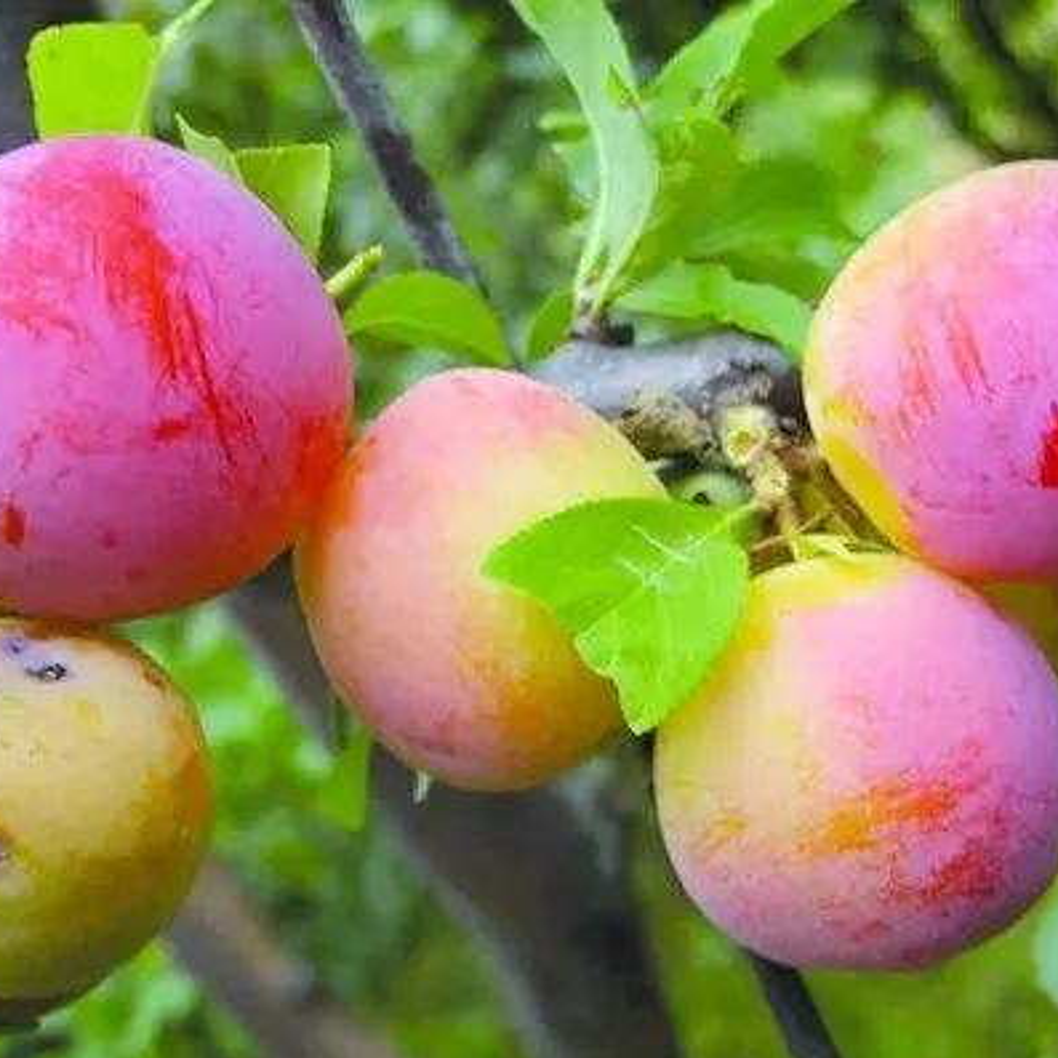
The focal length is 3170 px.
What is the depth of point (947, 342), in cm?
32.3
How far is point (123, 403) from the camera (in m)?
0.312
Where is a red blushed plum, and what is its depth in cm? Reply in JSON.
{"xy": [107, 382], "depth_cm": 31.1}
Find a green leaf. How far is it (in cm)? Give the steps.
Location: (635, 592)
Endpoints: (521, 531), (728, 640)
Size in the image = sqrt((728 - 521)^2 + (640 - 531)^2) = 234 px
Physical size: about 2.4 cm
Depth = focal length * physical size / size in the image = 3170 * 2.4 / 234 = 32.5 cm
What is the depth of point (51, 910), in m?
0.318
